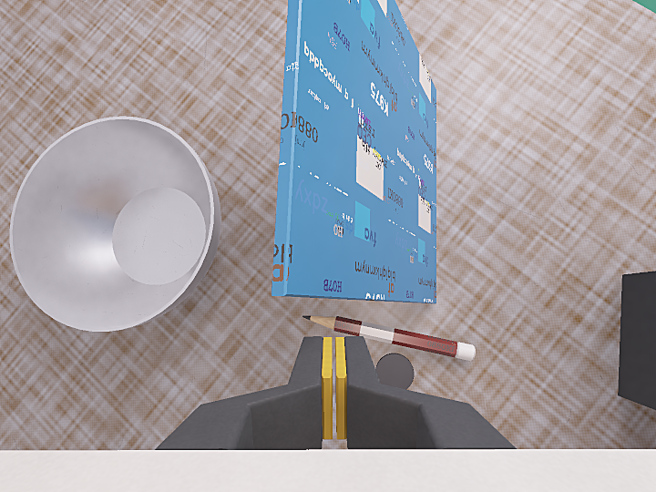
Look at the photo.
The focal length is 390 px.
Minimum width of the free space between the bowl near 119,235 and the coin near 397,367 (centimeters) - 10 centimetres
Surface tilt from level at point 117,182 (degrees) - 52 deg
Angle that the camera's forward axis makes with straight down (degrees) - 11 deg
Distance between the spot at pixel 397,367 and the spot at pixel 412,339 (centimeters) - 2 centimetres
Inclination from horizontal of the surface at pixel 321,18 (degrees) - 69 deg
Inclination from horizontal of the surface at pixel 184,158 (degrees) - 64 deg
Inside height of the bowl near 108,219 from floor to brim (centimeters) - 5 centimetres
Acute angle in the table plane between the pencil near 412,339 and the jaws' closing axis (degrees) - 12 deg
